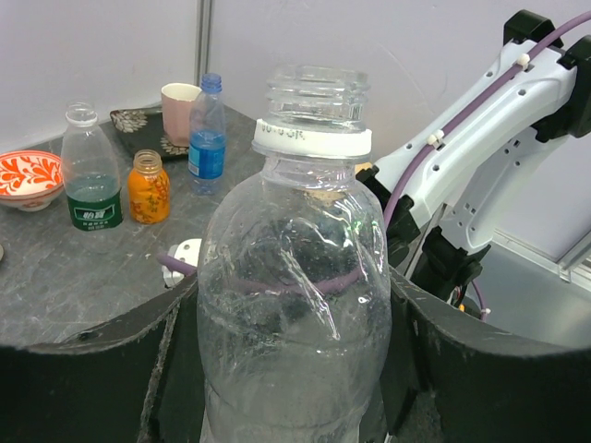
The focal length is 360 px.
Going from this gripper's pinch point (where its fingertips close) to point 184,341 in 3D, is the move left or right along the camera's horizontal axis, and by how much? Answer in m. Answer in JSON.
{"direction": "left", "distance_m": 0.030}

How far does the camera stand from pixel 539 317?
0.658 meters

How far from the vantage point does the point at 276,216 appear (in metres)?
0.091

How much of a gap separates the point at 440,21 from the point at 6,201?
2.611ft

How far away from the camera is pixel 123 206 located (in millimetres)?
616

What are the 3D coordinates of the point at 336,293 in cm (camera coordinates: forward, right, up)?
(8.8, 0.9, -1.7)

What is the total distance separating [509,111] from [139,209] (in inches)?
20.45

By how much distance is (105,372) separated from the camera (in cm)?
5.9

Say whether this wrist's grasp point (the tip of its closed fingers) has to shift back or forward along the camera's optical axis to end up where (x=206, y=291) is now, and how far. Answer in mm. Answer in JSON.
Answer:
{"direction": "back", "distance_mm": 54}

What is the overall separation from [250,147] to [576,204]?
2.302ft

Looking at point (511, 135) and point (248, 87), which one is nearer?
point (511, 135)

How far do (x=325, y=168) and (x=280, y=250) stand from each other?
0.075 ft

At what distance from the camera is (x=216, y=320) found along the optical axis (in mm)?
93

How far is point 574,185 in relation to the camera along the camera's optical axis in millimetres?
709

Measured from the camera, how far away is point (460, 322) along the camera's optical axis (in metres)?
0.085

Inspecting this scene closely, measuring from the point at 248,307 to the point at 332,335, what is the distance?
2.2 centimetres

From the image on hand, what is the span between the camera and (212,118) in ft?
1.929

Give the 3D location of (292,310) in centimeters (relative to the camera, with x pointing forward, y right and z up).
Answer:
(8.6, -0.2, -2.1)

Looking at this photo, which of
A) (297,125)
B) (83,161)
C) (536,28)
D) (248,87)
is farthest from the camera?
(248,87)

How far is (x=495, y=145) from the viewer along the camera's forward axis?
32.9 cm

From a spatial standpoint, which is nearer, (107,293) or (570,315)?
(107,293)

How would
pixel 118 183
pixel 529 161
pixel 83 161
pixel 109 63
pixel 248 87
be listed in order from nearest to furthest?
pixel 529 161 → pixel 83 161 → pixel 118 183 → pixel 109 63 → pixel 248 87

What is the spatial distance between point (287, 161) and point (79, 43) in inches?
31.89

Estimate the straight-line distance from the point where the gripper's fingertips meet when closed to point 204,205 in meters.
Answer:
0.549

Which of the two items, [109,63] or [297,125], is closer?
[297,125]

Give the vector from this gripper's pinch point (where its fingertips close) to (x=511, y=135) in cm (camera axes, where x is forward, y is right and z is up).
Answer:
(18.1, 19.5, 9.9)

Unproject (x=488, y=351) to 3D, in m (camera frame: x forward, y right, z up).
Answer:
(0.061, 0.032, -0.022)
